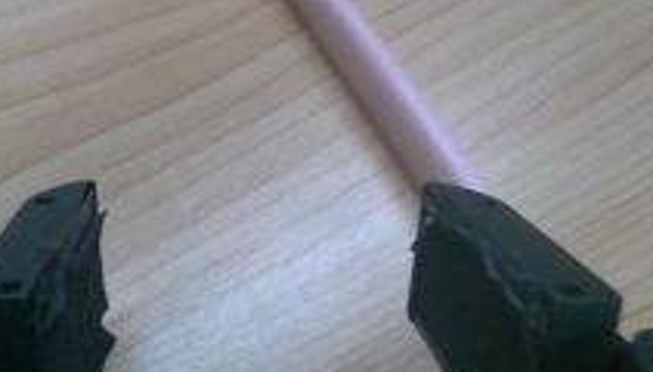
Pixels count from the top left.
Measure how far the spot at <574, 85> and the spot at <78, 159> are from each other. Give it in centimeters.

11.7 cm

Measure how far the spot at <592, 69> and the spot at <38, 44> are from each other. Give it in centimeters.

13.3 cm

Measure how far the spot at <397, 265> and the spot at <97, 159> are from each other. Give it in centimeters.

6.6 cm

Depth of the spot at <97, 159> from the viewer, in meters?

0.138 m

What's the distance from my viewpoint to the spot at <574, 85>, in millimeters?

174 mm

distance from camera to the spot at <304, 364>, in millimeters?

124 mm

